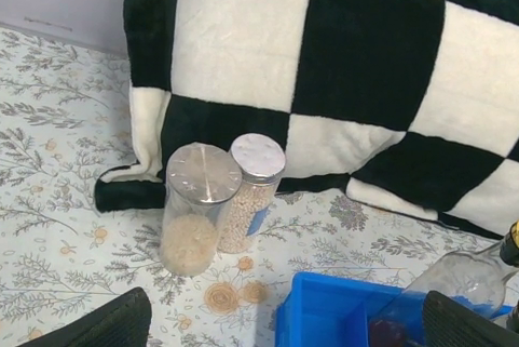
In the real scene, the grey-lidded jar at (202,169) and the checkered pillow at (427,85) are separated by 281 mm, point to point.
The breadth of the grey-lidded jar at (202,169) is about 59 mm.
